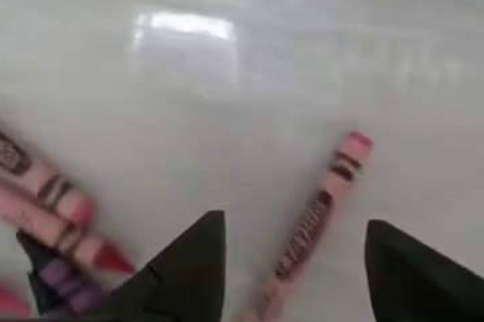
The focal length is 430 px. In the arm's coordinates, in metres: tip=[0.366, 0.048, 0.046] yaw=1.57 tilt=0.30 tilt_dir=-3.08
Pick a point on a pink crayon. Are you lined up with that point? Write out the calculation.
Pink crayon: at (294, 243)
Where the gripper would land: (288, 218)
Gap right in the picture ≈ 0.001 m
Gap up in the picture ≈ -0.008 m
Picture right, in the arm's axes = (cos(yaw), sin(yaw)) = (cos(1.57), sin(1.57)) = (0.001, 1.000)
Picture up, in the arm's axes = (-sin(yaw), cos(yaw)) = (-1.000, 0.001)
Move = gap right × picture right + gap up × picture up = 0.001 × (0.001, 1.000) + (-0.008) × (-1.000, 0.001) = (0.008, 0.001) m
Goal = tip + move = (0.366, 0.048) + (0.008, 0.001) = (0.374, 0.049) m
Length of the move = √(0.008² + 0.001²) = 0.008 m
Lined up (within 0.02 m)? 0.008 < 0.02, so yes
